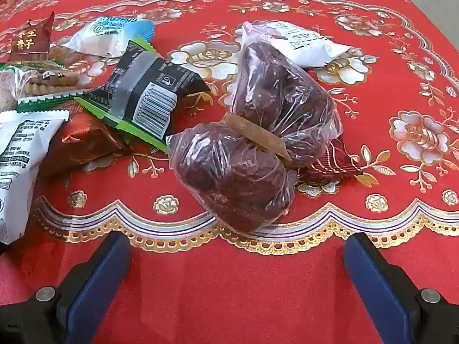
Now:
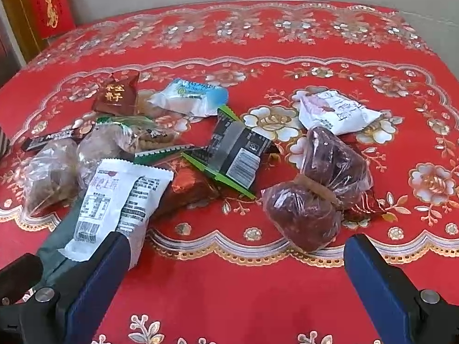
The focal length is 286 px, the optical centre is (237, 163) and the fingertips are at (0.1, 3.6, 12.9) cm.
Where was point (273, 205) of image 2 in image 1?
[184, 159]
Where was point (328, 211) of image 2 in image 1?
[272, 168]
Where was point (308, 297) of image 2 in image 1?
[246, 300]
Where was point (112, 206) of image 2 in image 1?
out of view
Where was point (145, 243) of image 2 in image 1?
[31, 218]
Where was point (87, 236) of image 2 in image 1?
out of view
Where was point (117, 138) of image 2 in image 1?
[10, 85]
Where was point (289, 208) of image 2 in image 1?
[207, 163]
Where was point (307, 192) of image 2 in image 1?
[238, 138]
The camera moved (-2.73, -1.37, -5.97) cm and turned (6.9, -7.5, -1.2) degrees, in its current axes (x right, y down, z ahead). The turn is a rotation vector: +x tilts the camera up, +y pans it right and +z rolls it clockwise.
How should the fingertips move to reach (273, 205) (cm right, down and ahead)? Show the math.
In image 1: (184, 159)
Lens distortion: small
Without the rotation = (184, 159) rotated by (-6.9, 7.5, 1.2) degrees = (222, 193)
Shift in x = 222 - 273 = -51 px
Pixels from centre = 222 - 237 = -15 px
Depth = (focal length * move right - pixels from centre * move ahead) / shift = (286 * (-2.73) - (-15) * (-5.97)) / (-51) = (-780.78 - 89.55) / (-51) = -870.33 / (-51) = 17.1 cm
Right of the camera = (x - centre x) * depth / focal length = (273 - 237) * 17.1 / 286 = 2.2 cm
Down from the camera = (y - centre y) * depth / focal length = (205 - 163) * 17.1 / 286 = 2.5 cm
From the fingertips = (right, down, depth) - fingertips = (2.2, 2.5, 17.1) - (0.1, 3.6, 12.9) = (2.1, -1.1, 4.2) cm
Between the fingers? no
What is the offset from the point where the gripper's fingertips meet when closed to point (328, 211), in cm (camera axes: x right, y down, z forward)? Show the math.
In image 1: (272, 168)
Lens distortion: too large to triangulate
Depth ≈ 15.9 cm
Right of the camera ≈ 5.3 cm
Down from the camera ≈ 2.8 cm
From the fingertips = (right, down, depth) - fingertips = (5.3, 2.8, 15.9) - (0.1, 3.6, 12.9) = (5.2, -0.8, 3.0) cm
Between the fingers? no
